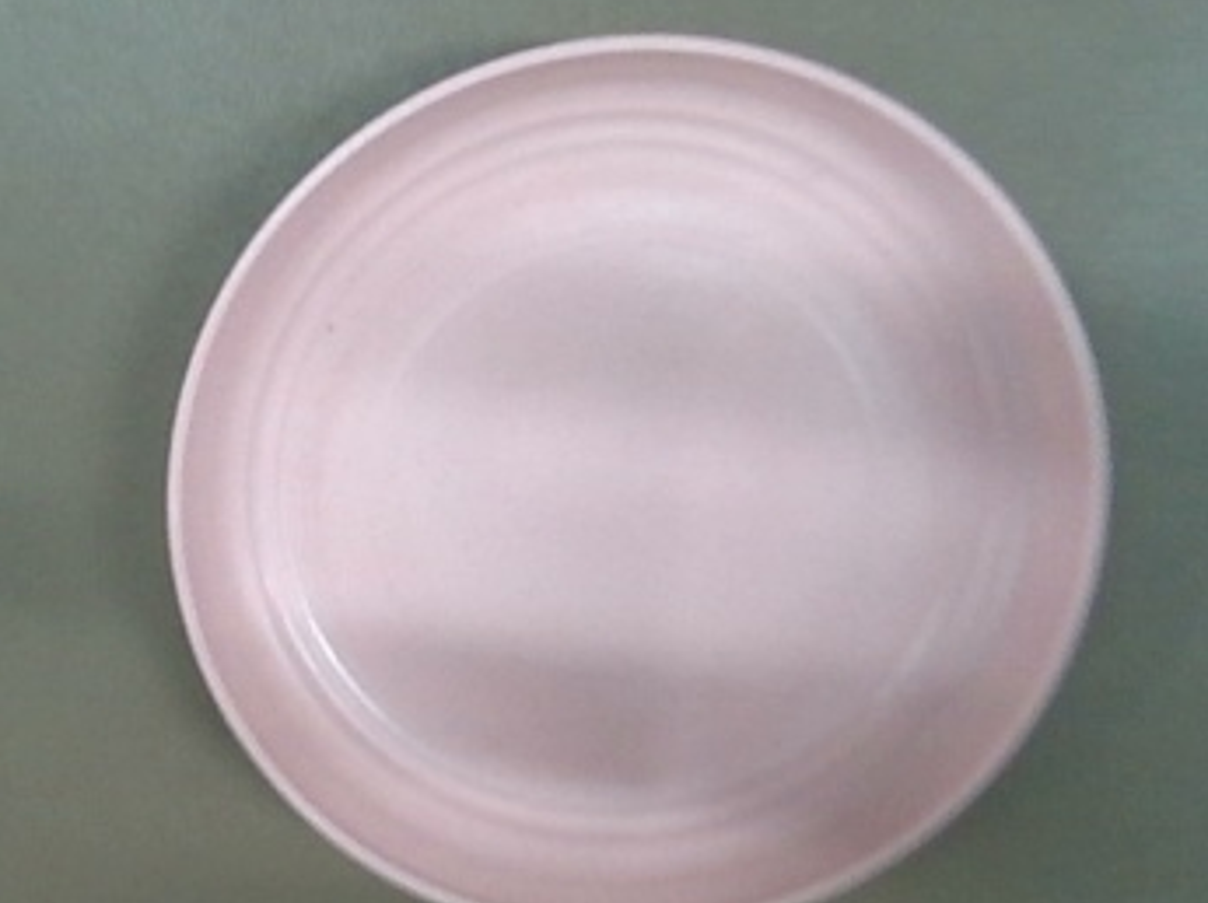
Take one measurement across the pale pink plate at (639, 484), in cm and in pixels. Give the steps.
Real size ≈ 20.3 cm
Edges: (169, 491), (1108, 491)
Apparent size = 1108 - 169 = 939 px
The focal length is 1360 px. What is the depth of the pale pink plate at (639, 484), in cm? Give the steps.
Depth = focal length * real size / apparent size = 1360 * 20.3 / 939 = 29.4 cm
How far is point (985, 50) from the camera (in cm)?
28.5
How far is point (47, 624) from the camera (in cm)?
32.1
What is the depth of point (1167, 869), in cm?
33.4
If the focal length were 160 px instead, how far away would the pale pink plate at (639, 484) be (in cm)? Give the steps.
Depth = focal length * real size / apparent size = 160 * 20.3 / 939 = 3.5 cm
